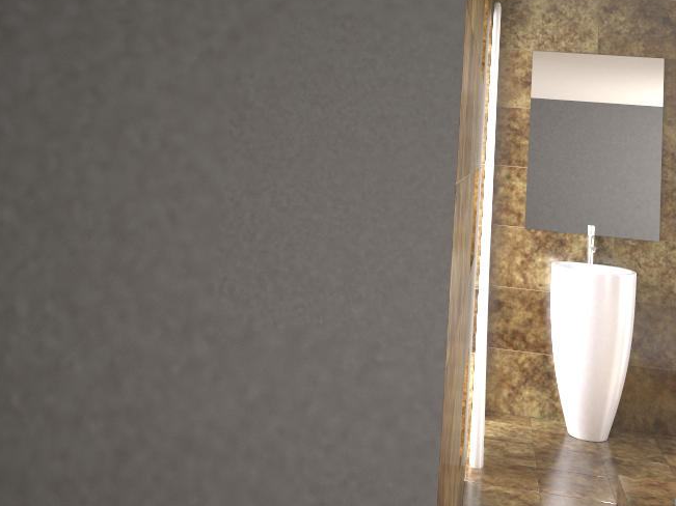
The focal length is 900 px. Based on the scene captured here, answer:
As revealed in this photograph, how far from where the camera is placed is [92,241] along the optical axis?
1953 mm

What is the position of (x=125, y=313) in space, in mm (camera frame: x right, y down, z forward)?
(-441, 120, 1955)

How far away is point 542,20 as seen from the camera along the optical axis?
5.39 m

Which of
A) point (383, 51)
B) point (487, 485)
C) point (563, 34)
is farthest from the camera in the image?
point (563, 34)

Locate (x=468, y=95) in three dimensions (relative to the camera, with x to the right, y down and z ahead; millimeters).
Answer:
(318, -372, 2162)

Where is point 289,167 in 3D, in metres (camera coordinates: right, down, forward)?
(-0.10, -0.17, 1.86)

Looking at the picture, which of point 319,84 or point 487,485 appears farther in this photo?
point 487,485

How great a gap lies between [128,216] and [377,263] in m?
0.54

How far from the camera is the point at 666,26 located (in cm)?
527

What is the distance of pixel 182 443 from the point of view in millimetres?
1960

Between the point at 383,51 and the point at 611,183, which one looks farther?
the point at 611,183

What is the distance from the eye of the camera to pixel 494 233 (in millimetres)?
5587

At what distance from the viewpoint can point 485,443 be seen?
5.11 m

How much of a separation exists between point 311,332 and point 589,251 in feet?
12.7

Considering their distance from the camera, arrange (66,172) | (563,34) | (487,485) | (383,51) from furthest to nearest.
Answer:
(563,34), (487,485), (66,172), (383,51)

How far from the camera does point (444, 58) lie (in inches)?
70.2

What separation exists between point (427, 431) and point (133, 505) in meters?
0.61

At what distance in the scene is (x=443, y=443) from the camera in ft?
6.50

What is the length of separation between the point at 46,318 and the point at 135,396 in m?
0.25

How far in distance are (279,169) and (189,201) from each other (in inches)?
8.1

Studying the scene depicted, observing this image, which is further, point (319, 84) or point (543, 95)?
point (543, 95)

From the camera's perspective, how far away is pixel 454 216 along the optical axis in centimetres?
182

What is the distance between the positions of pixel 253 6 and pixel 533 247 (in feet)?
13.0
